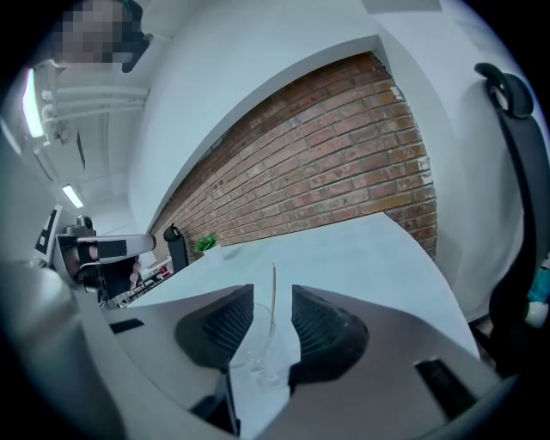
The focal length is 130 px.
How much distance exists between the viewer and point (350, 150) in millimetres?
440

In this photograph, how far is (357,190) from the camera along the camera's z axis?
1.566 feet

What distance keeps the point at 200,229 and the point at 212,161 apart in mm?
628

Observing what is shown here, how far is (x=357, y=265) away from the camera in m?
0.27

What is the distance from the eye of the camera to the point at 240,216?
32.17 inches

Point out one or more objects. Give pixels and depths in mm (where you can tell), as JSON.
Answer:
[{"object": "bench", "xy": [370, 259], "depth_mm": 268}, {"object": "cup", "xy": [254, 353]}]

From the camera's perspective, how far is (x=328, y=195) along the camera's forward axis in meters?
0.54

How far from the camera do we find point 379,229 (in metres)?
0.35

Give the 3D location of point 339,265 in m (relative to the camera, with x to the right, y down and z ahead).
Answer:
(0.166, 0.116, 0.304)

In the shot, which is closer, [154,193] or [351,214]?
[351,214]

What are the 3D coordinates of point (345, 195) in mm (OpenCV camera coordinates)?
(300, -107, 507)

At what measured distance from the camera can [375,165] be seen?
0.41 meters

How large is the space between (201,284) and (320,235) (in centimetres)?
54.5

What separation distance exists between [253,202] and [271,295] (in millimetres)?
537

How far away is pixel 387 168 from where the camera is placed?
0.39 metres

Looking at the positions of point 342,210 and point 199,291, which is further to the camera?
point 342,210

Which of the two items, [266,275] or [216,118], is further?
[216,118]

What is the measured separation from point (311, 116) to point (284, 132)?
14.2 cm
